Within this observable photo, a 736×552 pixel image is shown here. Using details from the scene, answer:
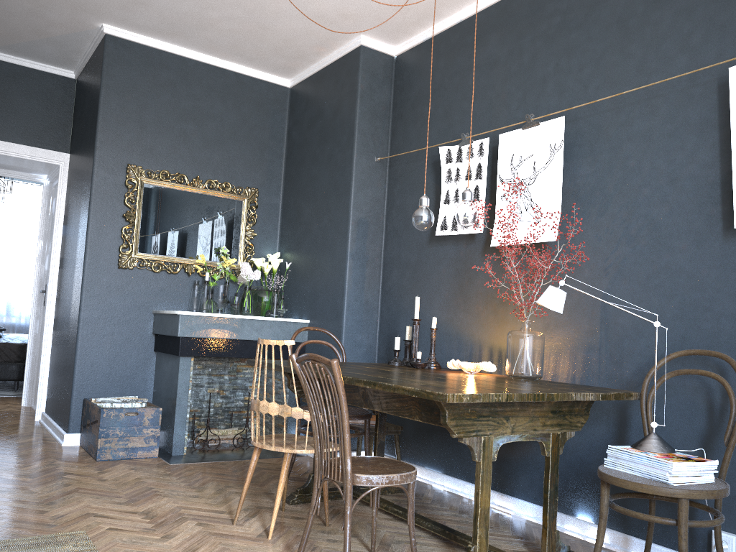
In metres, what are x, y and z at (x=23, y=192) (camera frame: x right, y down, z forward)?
(-5.06, -1.37, 9.35)

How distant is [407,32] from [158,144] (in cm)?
202

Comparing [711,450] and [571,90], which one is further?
[571,90]

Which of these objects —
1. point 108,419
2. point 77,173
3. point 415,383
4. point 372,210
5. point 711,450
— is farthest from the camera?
point 77,173

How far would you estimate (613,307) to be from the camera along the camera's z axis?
301 centimetres

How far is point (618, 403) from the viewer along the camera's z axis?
294 centimetres

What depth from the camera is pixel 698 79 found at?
2769 millimetres

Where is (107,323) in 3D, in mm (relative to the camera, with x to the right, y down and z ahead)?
(-1872, 265, 4578)

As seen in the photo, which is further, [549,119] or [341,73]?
[341,73]

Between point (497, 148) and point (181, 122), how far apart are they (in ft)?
8.33

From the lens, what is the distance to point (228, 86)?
5.14 meters

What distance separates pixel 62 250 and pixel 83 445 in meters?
1.84

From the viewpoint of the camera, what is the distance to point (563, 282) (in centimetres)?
263

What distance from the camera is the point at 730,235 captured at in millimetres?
2594

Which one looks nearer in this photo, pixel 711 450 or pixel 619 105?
pixel 711 450

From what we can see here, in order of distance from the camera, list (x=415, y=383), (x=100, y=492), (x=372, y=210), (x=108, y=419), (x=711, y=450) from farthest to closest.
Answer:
(x=372, y=210) → (x=108, y=419) → (x=100, y=492) → (x=711, y=450) → (x=415, y=383)

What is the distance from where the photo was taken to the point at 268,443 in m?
2.89

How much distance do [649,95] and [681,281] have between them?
2.93ft

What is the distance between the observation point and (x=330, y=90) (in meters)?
4.87

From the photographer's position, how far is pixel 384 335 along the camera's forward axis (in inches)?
178

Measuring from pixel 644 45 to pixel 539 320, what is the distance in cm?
142

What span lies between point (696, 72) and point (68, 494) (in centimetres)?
357

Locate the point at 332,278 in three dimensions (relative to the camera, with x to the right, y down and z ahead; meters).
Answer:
(-0.26, -0.06, 4.59)
